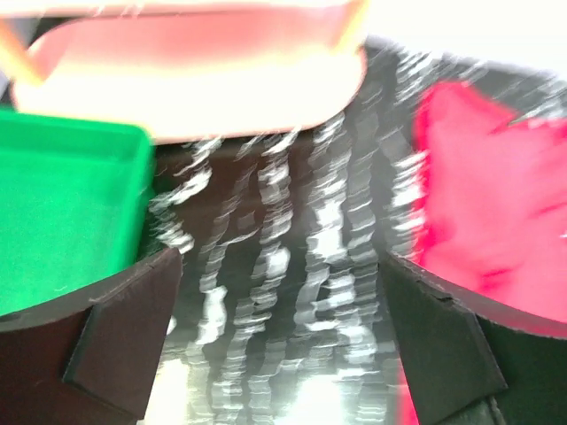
1. What distance along the pointing axis separates the jaws from the green plastic tray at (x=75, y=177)? A rough figure will do.
18 cm
2. Looking at the image, how far left or right of the fingertips is the green plastic tray? A rough figure will do.
Left: 22 cm
